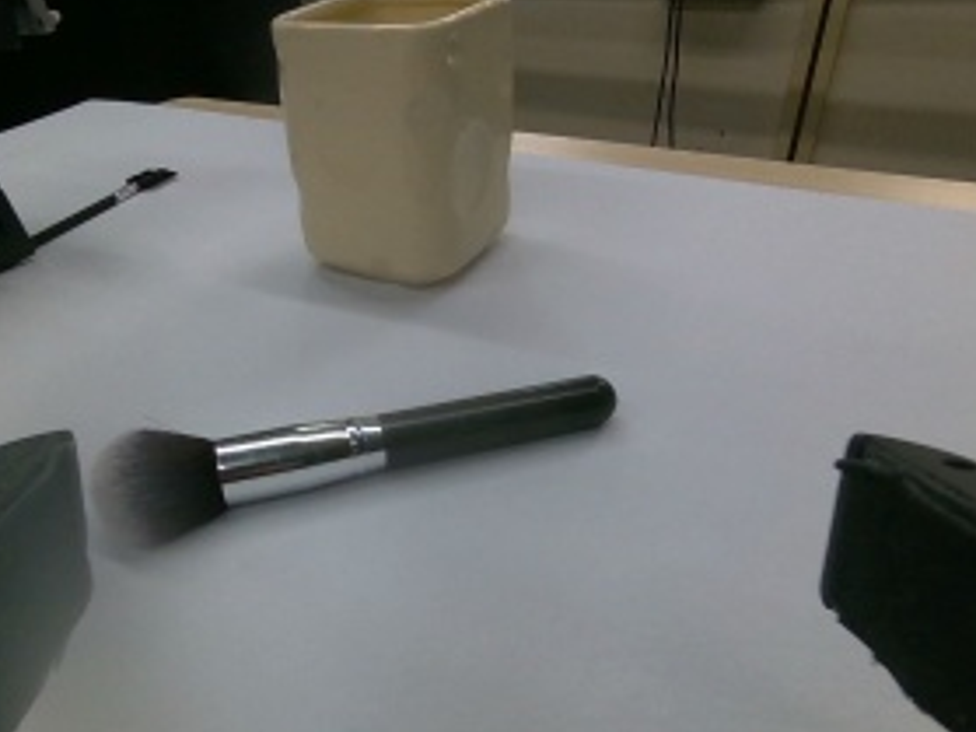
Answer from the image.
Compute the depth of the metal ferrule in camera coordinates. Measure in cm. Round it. 23 centimeters
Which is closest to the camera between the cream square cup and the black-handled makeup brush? The black-handled makeup brush
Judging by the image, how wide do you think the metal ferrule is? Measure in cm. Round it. 2 centimeters
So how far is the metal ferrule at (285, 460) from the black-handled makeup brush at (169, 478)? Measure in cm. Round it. 3 centimeters
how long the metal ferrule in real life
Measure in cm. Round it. 5 centimeters
